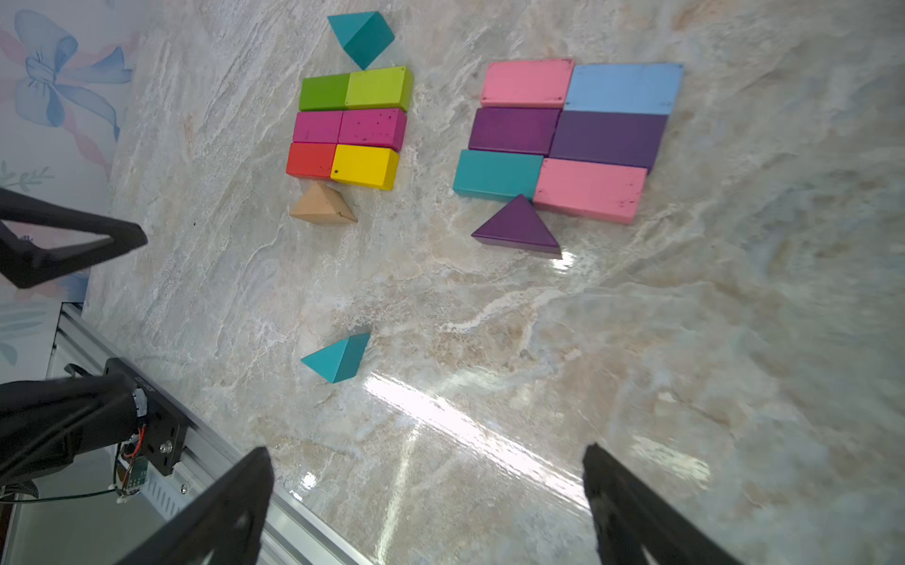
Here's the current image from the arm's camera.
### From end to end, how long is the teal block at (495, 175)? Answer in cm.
6.1 centimeters end to end.

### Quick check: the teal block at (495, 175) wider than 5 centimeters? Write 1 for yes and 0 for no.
0

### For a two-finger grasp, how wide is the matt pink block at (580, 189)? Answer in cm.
3.3 centimeters

